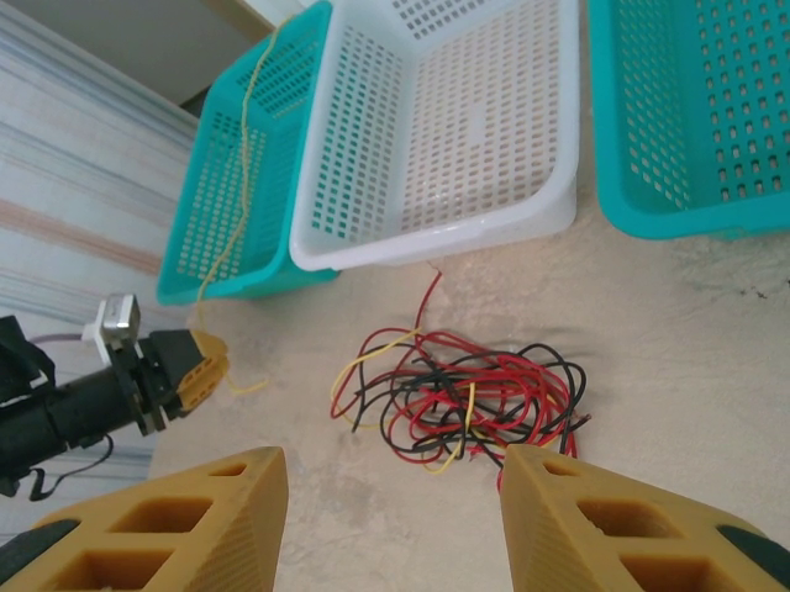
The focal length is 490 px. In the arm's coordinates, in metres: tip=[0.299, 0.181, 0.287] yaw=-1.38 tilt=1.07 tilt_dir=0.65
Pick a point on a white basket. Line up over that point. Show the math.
White basket: at (442, 151)
Spot straight below the gripper: (690, 501)
Gap right in the image ≈ -0.147 m
Gap up in the image ≈ 0.334 m
Image right, in the arm's axes = (cos(yaw), sin(yaw)) = (cos(-1.38), sin(-1.38)) = (0.190, -0.982)
Image up, in the arm's axes = (-sin(yaw), cos(yaw)) = (0.982, 0.190)
Move = gap right * image right + gap up * image up = -0.147 * (0.190, -0.982) + 0.334 * (0.982, 0.190) = (0.300, 0.208) m
Target = tip + move = (0.299, 0.181) + (0.300, 0.208) = (0.599, 0.389) m
Length of the move = sqrt(0.300^2 + 0.208^2) = 0.365 m
Already lined up (within 0.02 m)? 0.365 >= 0.02, so no
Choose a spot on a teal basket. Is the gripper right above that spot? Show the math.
Teal basket: at (693, 73)
Spot straight below the gripper: (690, 501)
Gap right in the image ≈ 0.071 m
Gap up in the image ≈ 0.289 m
Image right, in the arm's axes = (cos(yaw), sin(yaw)) = (cos(-1.38), sin(-1.38)) = (0.190, -0.982)
Image up, in the arm's axes = (-sin(yaw), cos(yaw)) = (0.982, 0.190)
Move = gap right * image right + gap up * image up = 0.071 * (0.190, -0.982) + 0.289 * (0.982, 0.190) = (0.297, -0.015) m
Target = tip + move = (0.299, 0.181) + (0.297, -0.015) = (0.596, 0.166) m
Length of the move = sqrt(0.297^2 + (-0.015)^2) = 0.297 m
Lined up (within 0.02 m)? 0.297 >= 0.02, so no
